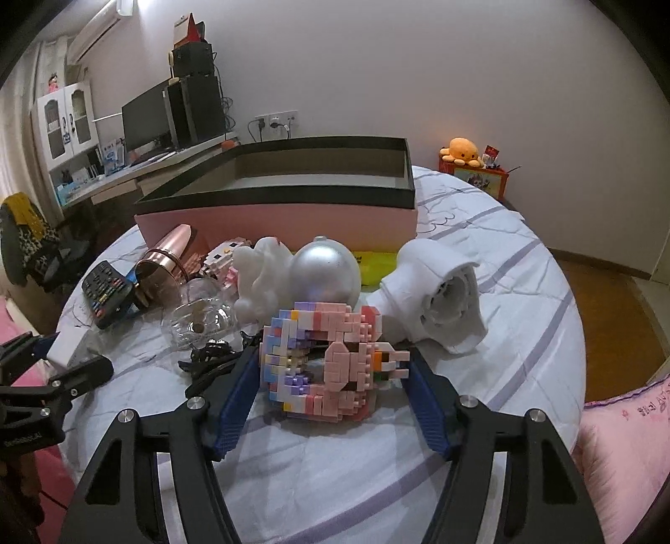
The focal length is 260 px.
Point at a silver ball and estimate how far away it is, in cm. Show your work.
Position in the image: (327, 268)
Endpoints: (289, 272), (359, 270)
Apparent size = sqrt((359 - 289)**2 + (272 - 270)**2) = 70 px
Actual size ~ 3.7 cm
Depth = focal length * actual size / apparent size = 260 * 3.7 / 70 = 13.7 cm
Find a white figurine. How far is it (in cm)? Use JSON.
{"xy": [260, 285], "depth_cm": 12.6}
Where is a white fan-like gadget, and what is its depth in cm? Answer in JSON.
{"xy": [444, 301], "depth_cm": 12.1}
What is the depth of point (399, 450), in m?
0.086
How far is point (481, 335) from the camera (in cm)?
11.7
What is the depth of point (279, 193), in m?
0.168
